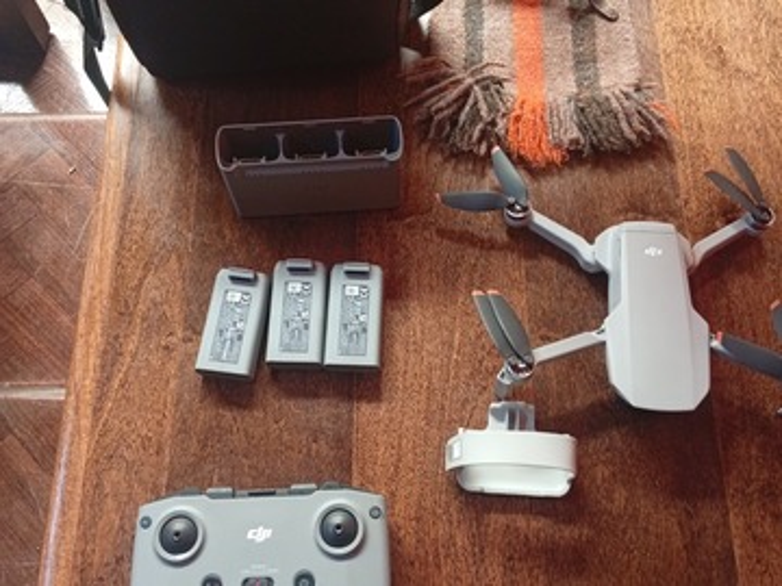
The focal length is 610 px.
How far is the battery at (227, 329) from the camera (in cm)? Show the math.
Opposite edges: (248, 268), (223, 375)
Actual size: about 8.0 cm
Apparent size = sqrt((248 - 223)^2 + (375 - 268)^2) = 110 px
Distance from the camera = focal length * actual size / apparent size = 610 * 8.0 / 110 = 44.4 cm
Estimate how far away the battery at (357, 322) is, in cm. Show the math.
Opposite edges: (355, 261), (351, 368)
Actual size: about 7.9 cm
Apparent size = sqrt((355 - 351)^2 + (368 - 261)^2) = 107 px
Distance from the camera = focal length * actual size / apparent size = 610 * 7.9 / 107 = 45.0 cm
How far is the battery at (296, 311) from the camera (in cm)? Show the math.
Opposite edges: (302, 258), (293, 364)
Actual size: about 7.9 cm
Apparent size = sqrt((302 - 293)^2 + (364 - 258)^2) = 106 px
Distance from the camera = focal length * actual size / apparent size = 610 * 7.9 / 106 = 45.5 cm
